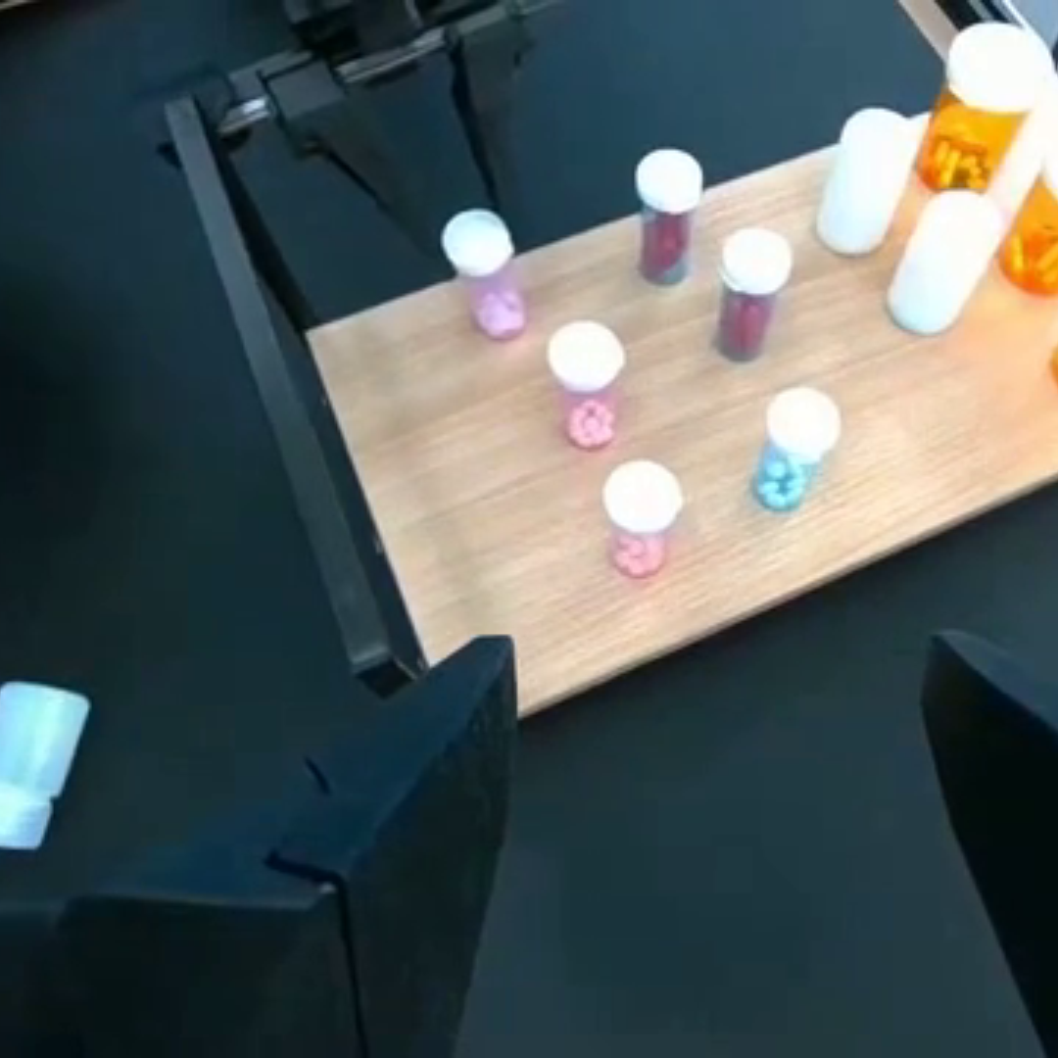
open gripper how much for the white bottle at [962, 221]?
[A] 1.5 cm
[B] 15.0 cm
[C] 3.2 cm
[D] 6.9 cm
C
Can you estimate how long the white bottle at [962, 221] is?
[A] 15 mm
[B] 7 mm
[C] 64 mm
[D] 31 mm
C
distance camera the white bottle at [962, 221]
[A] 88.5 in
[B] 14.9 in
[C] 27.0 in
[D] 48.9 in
B
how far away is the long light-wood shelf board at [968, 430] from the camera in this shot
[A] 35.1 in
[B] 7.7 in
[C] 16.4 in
C
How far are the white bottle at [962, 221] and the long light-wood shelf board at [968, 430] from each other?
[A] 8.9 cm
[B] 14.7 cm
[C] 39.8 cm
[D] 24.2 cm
A
